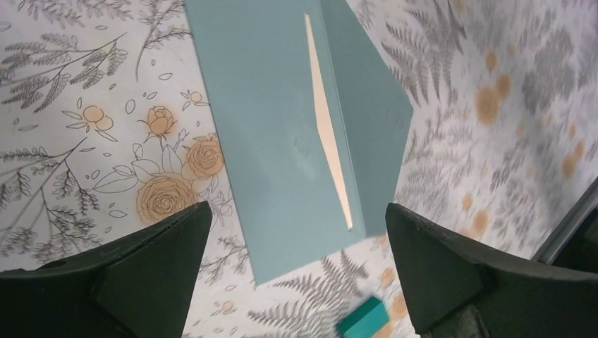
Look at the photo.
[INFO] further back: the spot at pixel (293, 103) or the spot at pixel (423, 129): The spot at pixel (423, 129).
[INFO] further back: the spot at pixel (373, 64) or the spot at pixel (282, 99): The spot at pixel (373, 64).
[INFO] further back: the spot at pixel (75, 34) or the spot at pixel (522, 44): The spot at pixel (522, 44).
